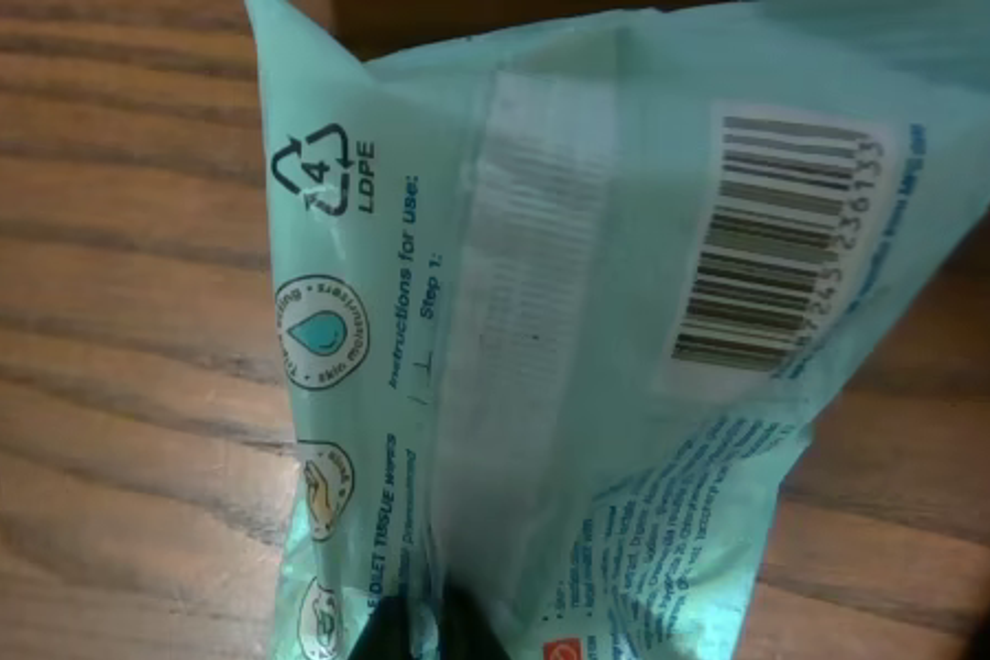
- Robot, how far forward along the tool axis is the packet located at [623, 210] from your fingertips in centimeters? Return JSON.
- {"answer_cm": 1.6}
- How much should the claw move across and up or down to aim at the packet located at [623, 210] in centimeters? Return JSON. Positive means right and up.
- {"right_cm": 2.6, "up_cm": 5.5}
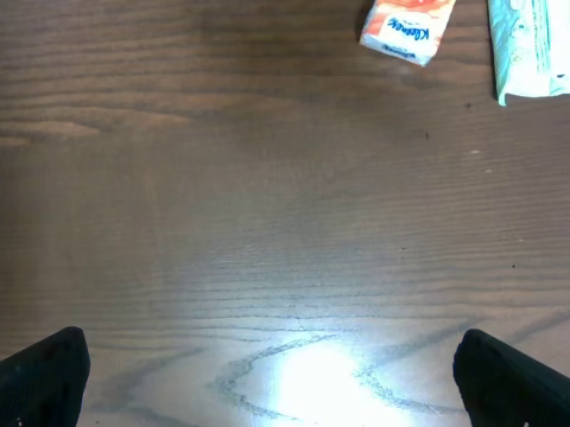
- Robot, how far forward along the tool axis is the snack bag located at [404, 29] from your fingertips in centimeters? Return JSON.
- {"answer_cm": 22.6}
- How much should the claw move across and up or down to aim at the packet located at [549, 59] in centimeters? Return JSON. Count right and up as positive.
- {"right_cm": 19.8, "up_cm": 5.2}
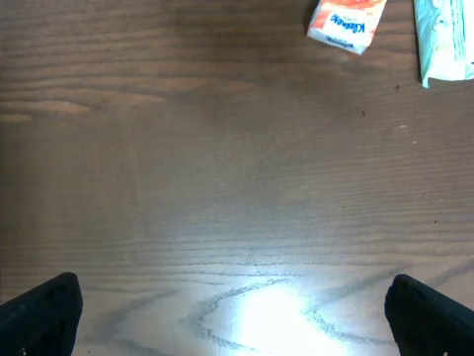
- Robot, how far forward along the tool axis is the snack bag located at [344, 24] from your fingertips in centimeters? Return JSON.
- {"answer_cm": 22.5}
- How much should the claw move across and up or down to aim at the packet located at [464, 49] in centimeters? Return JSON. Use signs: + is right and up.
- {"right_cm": 19.8, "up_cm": 5.2}
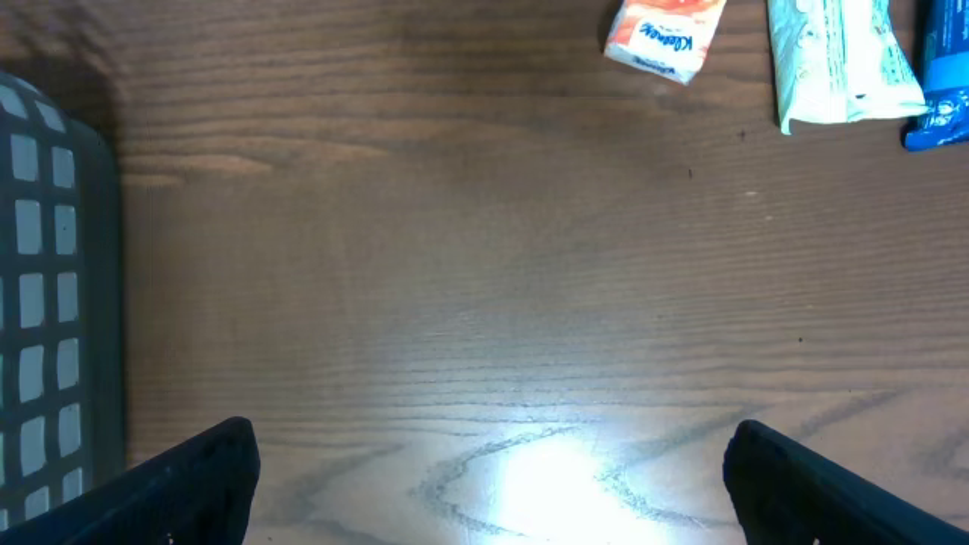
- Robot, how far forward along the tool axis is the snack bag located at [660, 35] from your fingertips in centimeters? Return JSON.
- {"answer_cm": 22.6}
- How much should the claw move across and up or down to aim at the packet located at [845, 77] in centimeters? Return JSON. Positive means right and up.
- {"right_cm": 19.8, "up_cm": 5.1}
